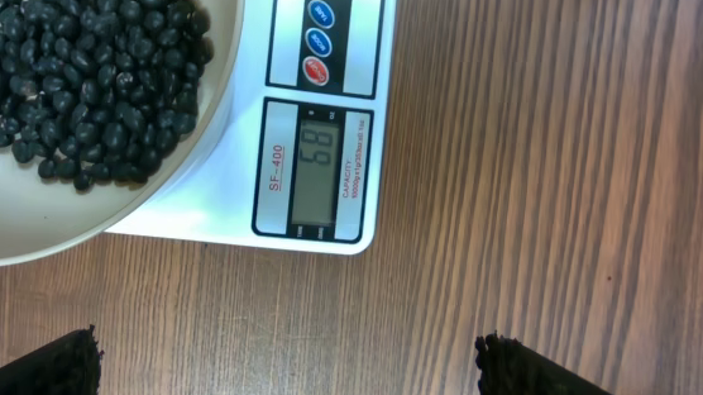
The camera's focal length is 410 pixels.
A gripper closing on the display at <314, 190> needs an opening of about 0.020 m.
